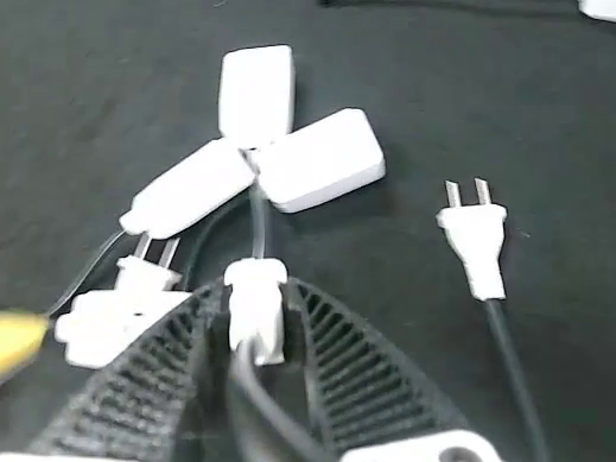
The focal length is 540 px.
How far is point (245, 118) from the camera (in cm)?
23.6
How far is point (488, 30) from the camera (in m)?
0.26
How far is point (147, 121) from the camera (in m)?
0.27
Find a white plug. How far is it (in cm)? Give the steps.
Pixel: (255, 96)
Opposite edges: (218, 97), (293, 97)
Apparent size = 293 - 218 = 75 px
Real size ~ 3.3 cm
Distance = focal length * real size / apparent size = 540 * 3.3 / 75 = 23.8 cm
